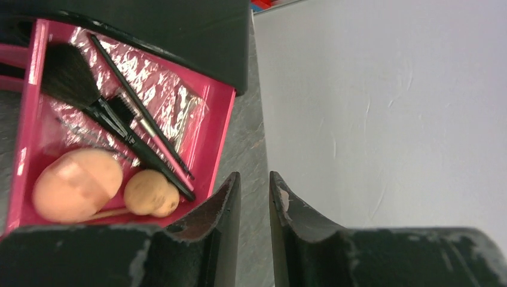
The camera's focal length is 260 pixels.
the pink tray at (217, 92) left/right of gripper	left
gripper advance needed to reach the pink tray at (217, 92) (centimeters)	14
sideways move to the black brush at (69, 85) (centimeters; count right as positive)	-12
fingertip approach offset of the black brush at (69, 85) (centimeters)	5
